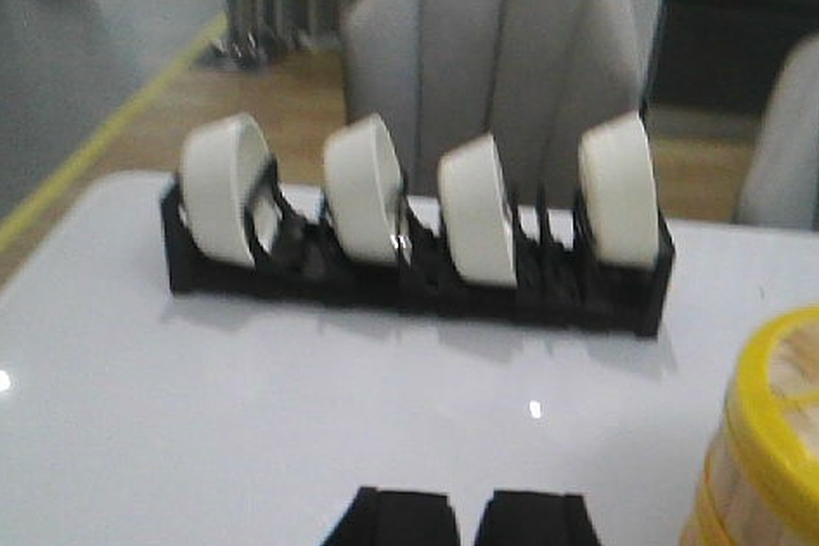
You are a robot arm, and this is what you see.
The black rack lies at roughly 721 millimetres from the camera.
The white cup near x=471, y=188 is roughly 51 millimetres across.
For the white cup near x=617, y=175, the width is 57 millimetres.
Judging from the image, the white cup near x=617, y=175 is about 116 millimetres long.
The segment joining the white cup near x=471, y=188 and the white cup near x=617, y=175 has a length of 114 millimetres.
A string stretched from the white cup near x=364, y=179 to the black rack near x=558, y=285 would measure 185 millimetres.
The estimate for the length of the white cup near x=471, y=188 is 116 millimetres.
